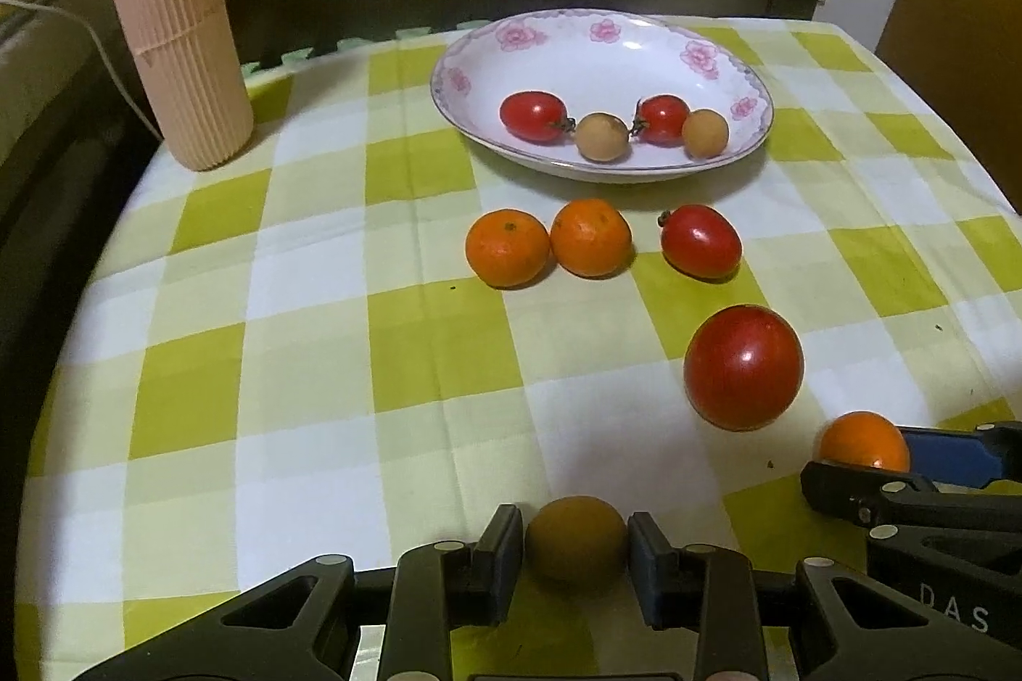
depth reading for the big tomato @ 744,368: 6 in
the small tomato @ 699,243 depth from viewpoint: 8 in
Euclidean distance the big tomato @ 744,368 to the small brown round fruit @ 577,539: 3 in
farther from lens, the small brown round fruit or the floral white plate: the floral white plate
